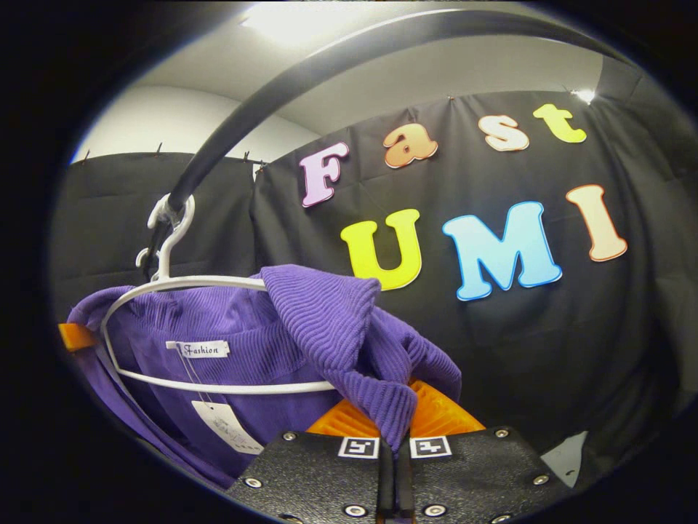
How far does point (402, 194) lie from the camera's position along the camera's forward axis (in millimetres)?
859

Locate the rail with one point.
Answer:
[335,66]

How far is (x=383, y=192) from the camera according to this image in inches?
35.56

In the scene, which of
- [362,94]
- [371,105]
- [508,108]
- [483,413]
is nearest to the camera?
[483,413]

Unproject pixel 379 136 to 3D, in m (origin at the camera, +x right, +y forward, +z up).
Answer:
(0.116, 0.946, 0.672)

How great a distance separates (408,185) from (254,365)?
0.88m

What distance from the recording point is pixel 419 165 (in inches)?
32.84

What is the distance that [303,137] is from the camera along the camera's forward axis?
2438mm

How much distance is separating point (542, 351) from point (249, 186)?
1.69m

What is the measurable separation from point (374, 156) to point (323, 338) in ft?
3.37

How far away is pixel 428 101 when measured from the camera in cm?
83.3

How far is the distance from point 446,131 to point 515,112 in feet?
1.15

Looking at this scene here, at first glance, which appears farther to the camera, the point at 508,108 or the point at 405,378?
the point at 508,108

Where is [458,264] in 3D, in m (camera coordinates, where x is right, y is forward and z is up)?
(0.359, 0.705, -0.008)

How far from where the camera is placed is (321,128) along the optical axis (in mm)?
2698

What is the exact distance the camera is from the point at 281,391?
13.3 cm

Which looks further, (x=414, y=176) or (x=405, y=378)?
(x=414, y=176)

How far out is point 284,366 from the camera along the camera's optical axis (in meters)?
0.14
